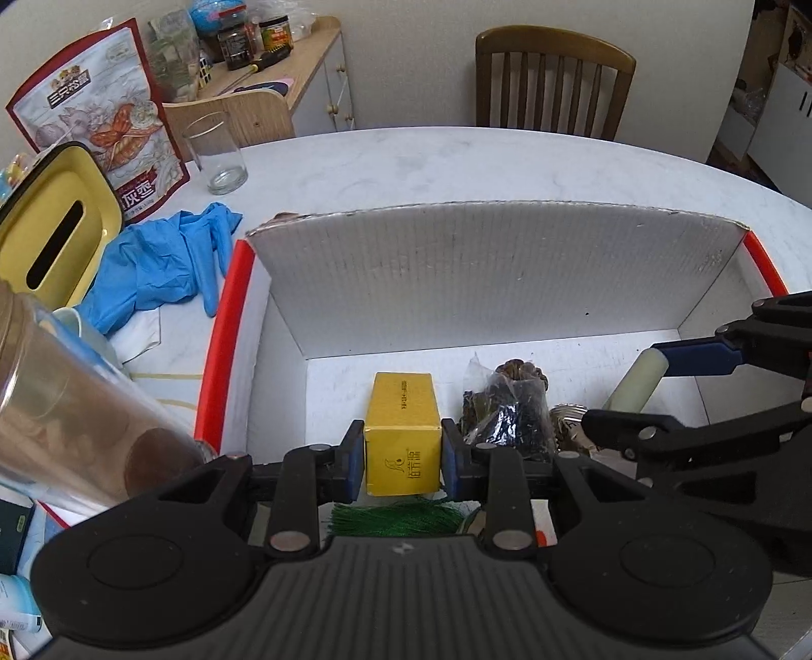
Depth-wise, which is further back, the dark plastic bag or the yellow box at (x=403, y=436)?
(A) the yellow box
(B) the dark plastic bag
=> (B)
Looking at the picture, what's the actual width of the yellow box at (x=403, y=436)?
(A) 27 millimeters
(B) 57 millimeters
=> (A)
Pick the farther one: the wooden chair or the white cardboard box at (x=486, y=284).
(A) the wooden chair
(B) the white cardboard box
=> (A)
